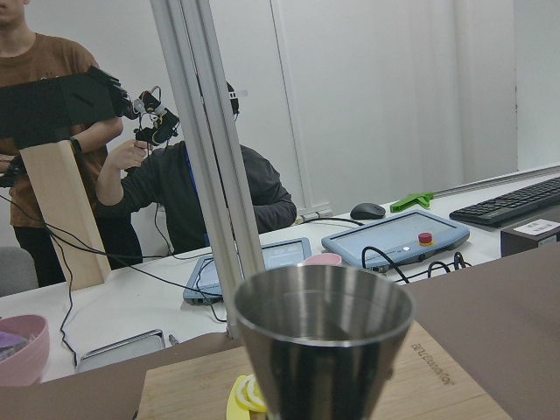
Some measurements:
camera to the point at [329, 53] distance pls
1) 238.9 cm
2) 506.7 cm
1
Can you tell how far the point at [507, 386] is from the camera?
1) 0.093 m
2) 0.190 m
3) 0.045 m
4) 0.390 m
4
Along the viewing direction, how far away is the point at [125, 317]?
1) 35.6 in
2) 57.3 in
1
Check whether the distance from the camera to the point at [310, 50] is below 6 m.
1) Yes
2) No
1
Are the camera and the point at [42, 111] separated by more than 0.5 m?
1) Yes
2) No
1
